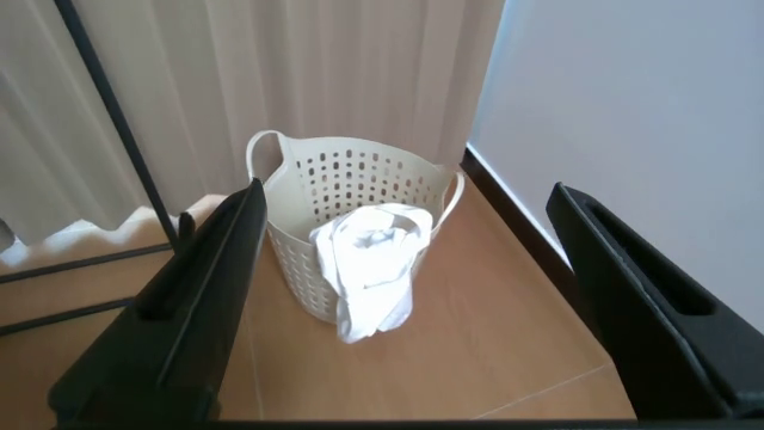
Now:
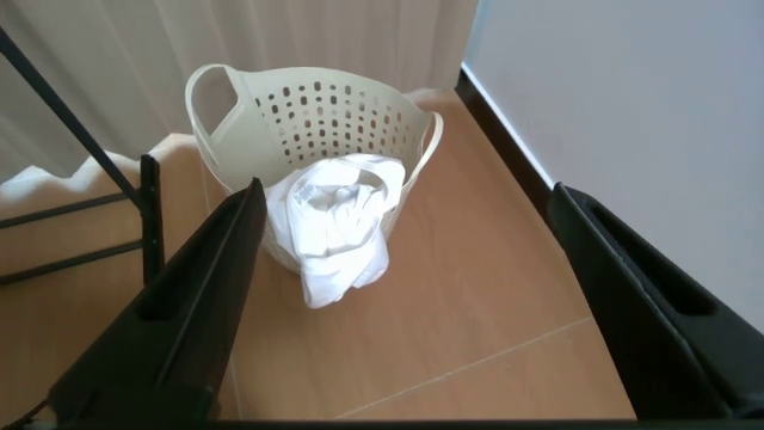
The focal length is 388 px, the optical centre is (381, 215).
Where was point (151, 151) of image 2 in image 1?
[189, 209]
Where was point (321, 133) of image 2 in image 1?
[348, 195]
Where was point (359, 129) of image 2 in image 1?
[382, 192]
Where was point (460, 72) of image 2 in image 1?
[465, 150]
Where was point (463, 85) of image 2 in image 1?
[468, 161]
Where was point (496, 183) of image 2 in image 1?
[503, 244]
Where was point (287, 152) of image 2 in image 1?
[316, 211]
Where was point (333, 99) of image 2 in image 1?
[361, 165]
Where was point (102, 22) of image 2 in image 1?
[171, 98]
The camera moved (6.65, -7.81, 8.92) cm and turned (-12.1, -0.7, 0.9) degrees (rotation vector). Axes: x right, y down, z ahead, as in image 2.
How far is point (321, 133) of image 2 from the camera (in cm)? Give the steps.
In image 1: (348, 195)
Lens distortion: small
Corrected for the turn = (348, 195) rotated by (12.1, 0.7, -0.9) degrees = (351, 111)
Disparity in x = 351 - 321 = 30 px
Pixels from centre = 351 - 381 = -30 px
Depth = (focal length * move right - pixels from centre * move ahead) / disparity = (388 * 6.65 - (-30) * 8.92) / 30 = (2580.2 - (-267.6)) / 30 = 2847.8 / 30 = 94.9 cm
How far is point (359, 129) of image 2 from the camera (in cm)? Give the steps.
In image 1: (382, 192)
Lens distortion: small
Corrected for the turn = (382, 192) rotated by (12.1, 0.7, -0.9) degrees = (386, 107)
Disparity in x = 386 - 359 = 27 px
Pixels from centre = 386 - 381 = 5 px
Depth = (focal length * move right - pixels from centre * move ahead) / disparity = (388 * 6.65 - 5 * 8.92) / 27 = (2580.2 - 44.6) / 27 = 2535.6 / 27 = 93.9 cm
